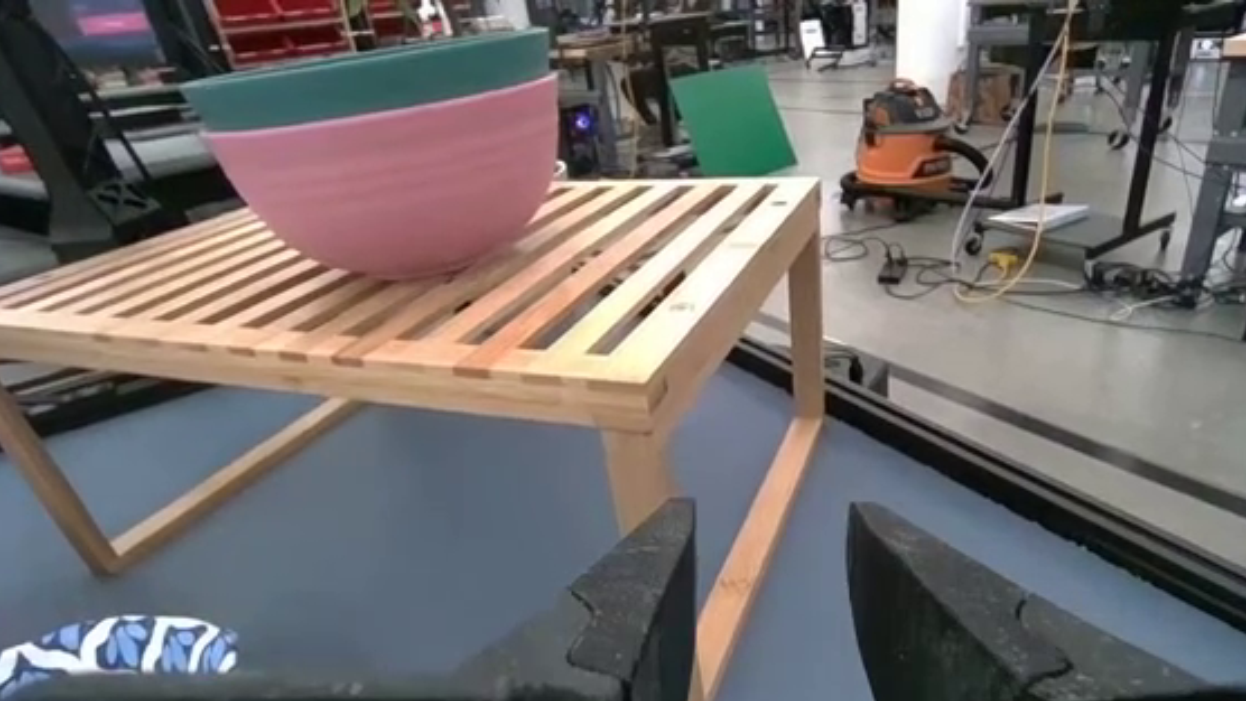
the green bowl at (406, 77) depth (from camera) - 26.7 centimetres
